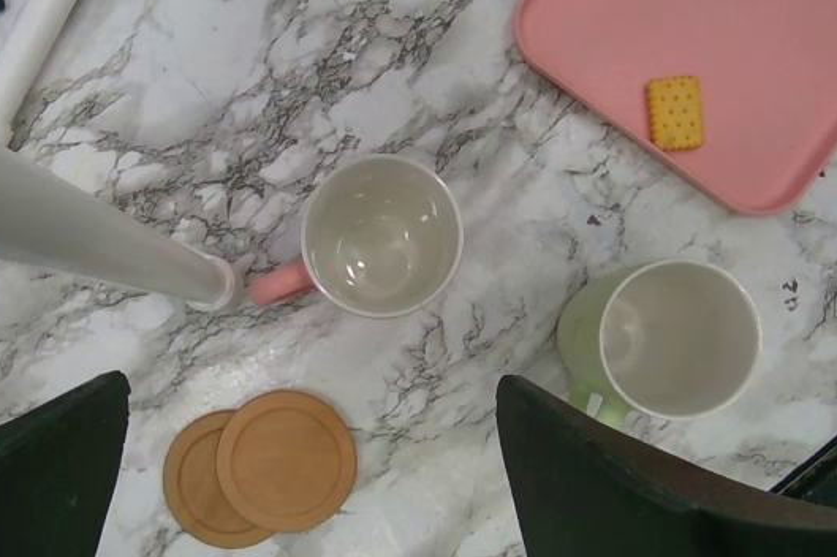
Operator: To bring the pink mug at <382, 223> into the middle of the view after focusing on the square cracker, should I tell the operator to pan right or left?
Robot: Left.
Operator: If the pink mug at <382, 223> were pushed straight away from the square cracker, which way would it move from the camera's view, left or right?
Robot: Left.
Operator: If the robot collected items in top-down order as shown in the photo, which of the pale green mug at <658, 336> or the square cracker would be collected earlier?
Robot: The square cracker.
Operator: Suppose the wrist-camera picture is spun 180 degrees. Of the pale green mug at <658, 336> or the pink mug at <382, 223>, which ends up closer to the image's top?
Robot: The pale green mug.
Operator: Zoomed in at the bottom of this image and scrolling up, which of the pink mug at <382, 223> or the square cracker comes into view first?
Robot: The pink mug.
